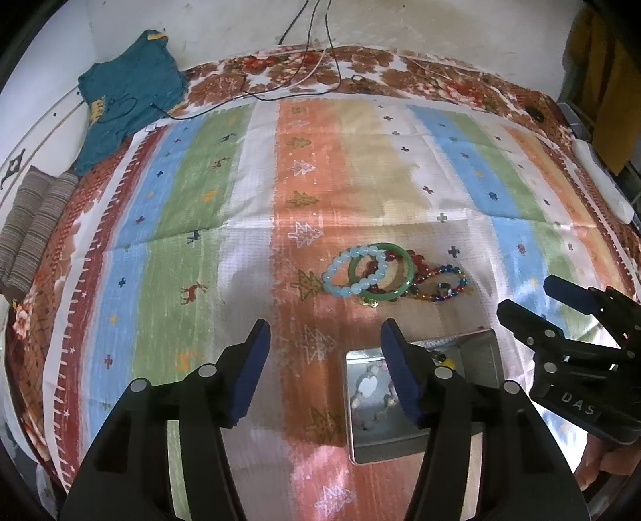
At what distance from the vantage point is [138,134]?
17.71 inches

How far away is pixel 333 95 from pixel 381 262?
18.92 inches

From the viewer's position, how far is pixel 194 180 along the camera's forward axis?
0.353 metres

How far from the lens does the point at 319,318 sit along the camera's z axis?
25.1 cm

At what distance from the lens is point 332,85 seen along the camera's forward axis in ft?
1.779

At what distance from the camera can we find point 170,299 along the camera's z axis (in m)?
0.252

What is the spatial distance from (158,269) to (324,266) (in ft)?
0.721

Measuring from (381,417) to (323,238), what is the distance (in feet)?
0.698

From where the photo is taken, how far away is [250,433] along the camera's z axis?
0.596 ft

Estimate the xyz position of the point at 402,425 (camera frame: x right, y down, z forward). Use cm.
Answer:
(7.6, 15.7, 19.4)

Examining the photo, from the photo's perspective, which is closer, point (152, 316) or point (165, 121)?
point (152, 316)

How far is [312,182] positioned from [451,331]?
0.901 ft

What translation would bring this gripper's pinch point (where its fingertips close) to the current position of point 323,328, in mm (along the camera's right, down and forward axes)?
(-1, 30, 116)

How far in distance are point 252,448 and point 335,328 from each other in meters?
0.150

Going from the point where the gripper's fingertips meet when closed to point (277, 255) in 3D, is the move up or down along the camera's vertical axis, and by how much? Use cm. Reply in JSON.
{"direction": "up", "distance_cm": 4.5}

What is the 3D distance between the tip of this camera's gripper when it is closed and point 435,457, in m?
0.093

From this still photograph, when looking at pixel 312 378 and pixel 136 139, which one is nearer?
pixel 312 378

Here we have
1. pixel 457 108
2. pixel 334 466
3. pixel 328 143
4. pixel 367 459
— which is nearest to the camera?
pixel 367 459

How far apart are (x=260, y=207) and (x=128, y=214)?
0.254m

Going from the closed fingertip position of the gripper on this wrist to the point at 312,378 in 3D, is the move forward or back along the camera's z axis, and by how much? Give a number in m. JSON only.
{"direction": "forward", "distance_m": 0.086}

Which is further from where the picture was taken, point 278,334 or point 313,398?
point 278,334

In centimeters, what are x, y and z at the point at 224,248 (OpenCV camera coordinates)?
(-12.3, -1.9, 28.4)

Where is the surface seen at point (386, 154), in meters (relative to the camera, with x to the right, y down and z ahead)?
(0.107, -0.192, 0.389)

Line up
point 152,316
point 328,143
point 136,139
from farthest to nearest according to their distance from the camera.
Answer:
point 136,139
point 328,143
point 152,316

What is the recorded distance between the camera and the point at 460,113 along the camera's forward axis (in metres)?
0.520

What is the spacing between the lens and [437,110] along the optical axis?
20.15 inches

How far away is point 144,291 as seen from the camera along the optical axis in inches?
10.07
